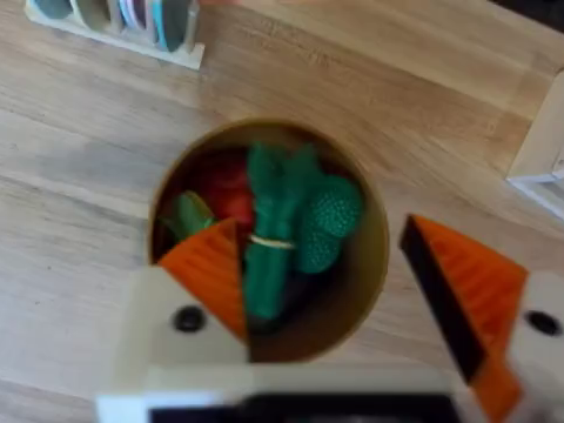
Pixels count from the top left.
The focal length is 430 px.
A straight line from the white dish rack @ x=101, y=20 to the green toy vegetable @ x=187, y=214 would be 15 cm long.
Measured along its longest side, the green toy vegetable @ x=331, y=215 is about 6 cm.
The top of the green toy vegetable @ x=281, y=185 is 10 cm above the work surface.
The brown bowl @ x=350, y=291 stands 10 cm high.
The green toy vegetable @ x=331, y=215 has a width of 3 cm.
